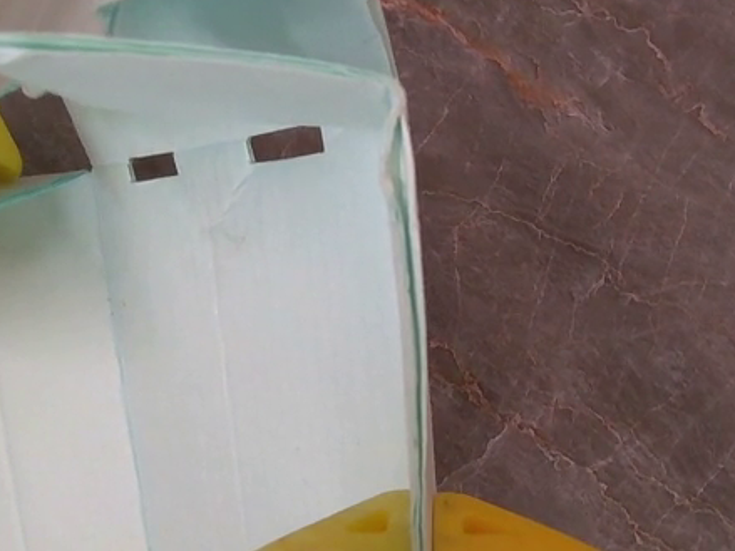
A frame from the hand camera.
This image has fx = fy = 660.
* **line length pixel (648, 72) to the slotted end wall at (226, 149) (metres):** 0.150
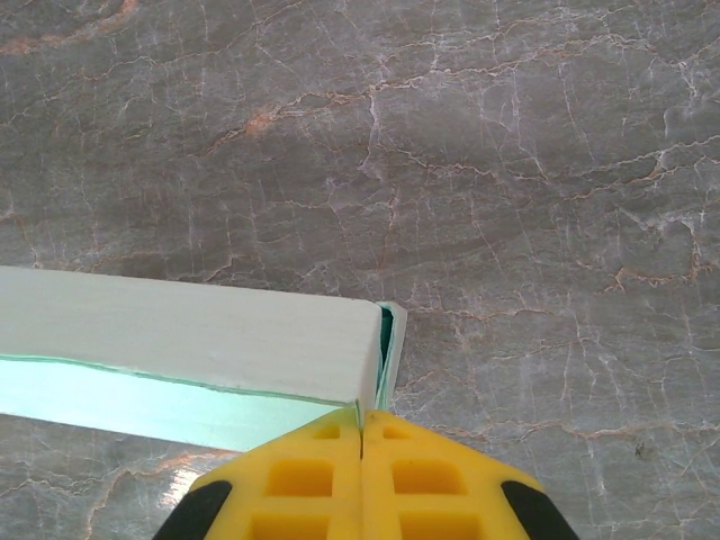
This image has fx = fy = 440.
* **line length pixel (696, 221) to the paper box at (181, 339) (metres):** 0.216
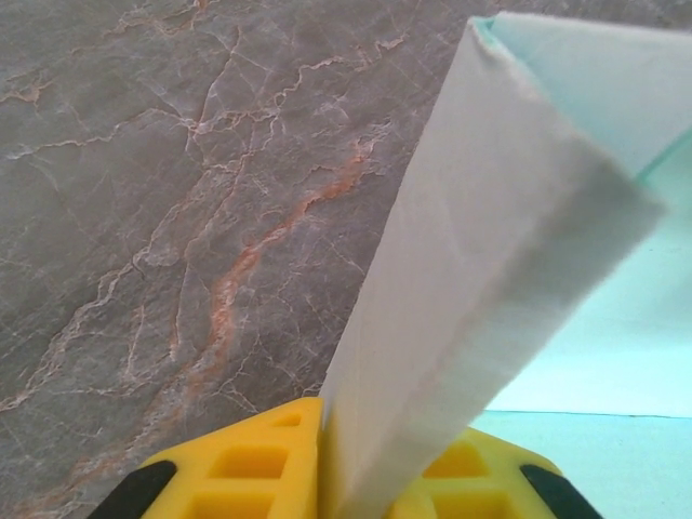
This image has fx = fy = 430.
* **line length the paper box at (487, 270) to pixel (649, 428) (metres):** 0.144
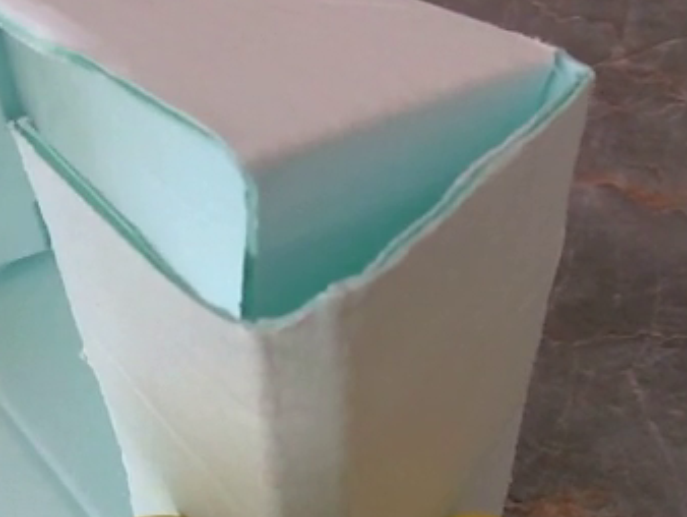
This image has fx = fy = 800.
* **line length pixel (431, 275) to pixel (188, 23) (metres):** 0.036
